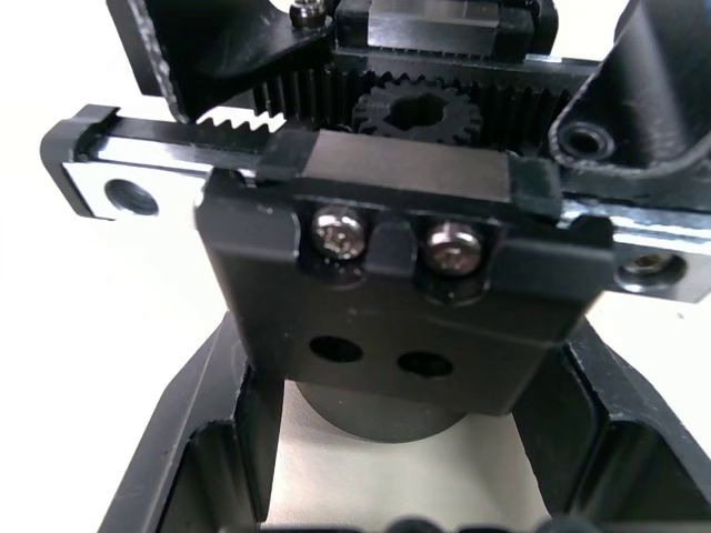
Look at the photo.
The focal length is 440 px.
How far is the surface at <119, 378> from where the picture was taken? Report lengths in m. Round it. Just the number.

0.10

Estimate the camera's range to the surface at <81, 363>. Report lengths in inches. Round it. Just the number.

4

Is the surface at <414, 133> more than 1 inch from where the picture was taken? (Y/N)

Y

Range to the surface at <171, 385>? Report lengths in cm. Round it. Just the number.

6

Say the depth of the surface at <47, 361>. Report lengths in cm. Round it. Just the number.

10

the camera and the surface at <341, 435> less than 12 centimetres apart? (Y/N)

Y

